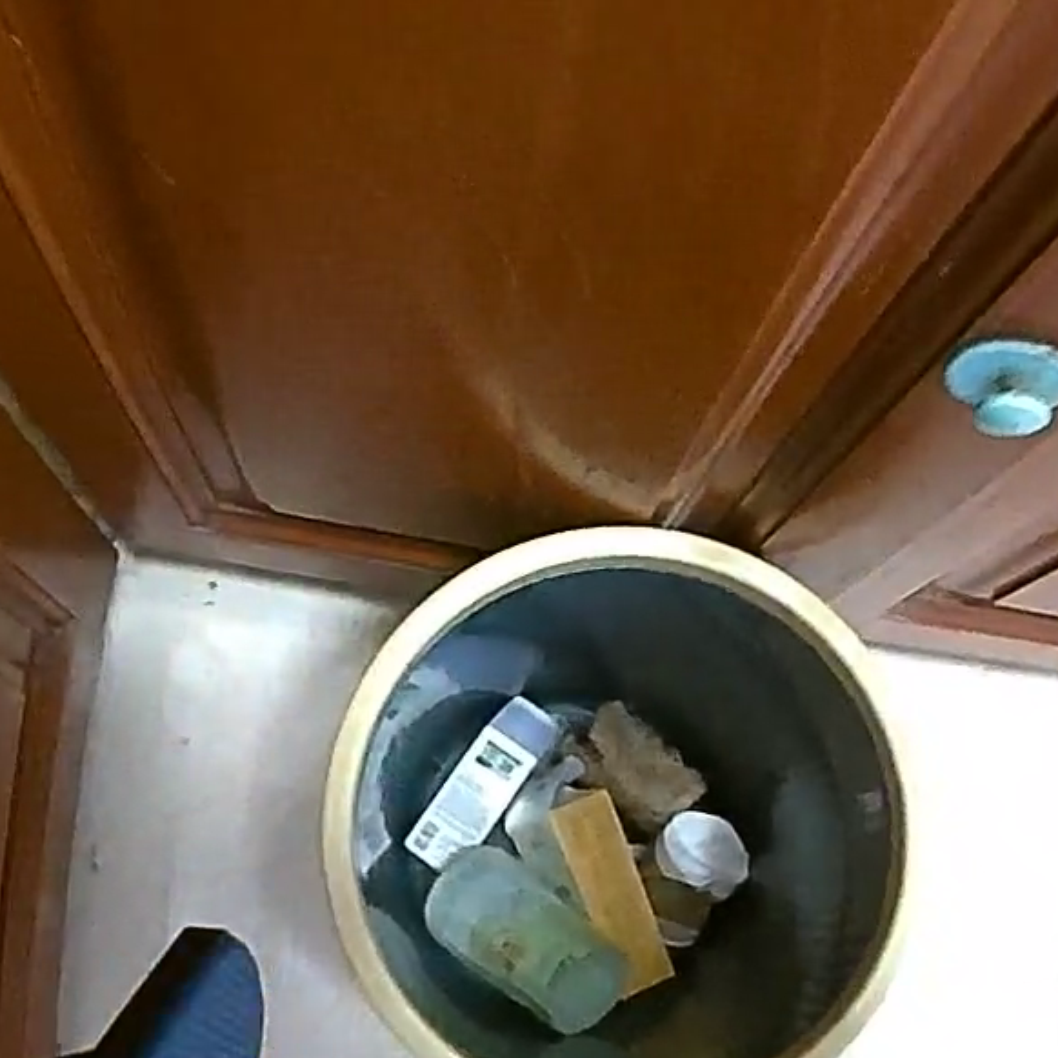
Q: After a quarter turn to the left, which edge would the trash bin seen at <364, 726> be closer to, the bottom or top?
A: Bottom
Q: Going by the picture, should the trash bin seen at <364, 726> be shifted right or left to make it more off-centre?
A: Left
